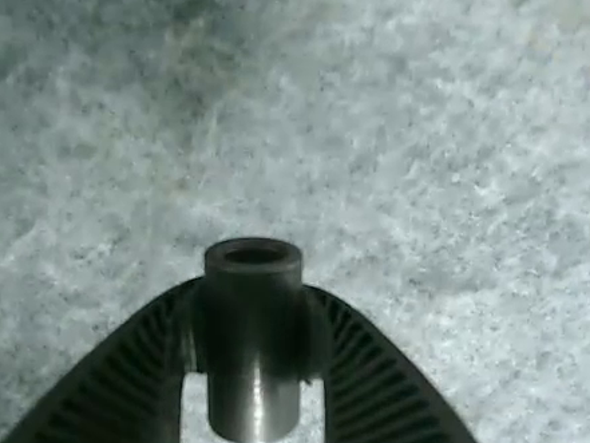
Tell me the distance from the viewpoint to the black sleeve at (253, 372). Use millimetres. Estimated at 116 millimetres.
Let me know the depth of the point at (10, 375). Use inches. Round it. 7 inches, roughly.
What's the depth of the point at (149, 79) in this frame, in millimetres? About 185 millimetres from the camera.
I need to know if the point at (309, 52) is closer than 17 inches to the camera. yes
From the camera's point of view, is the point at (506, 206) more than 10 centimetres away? yes
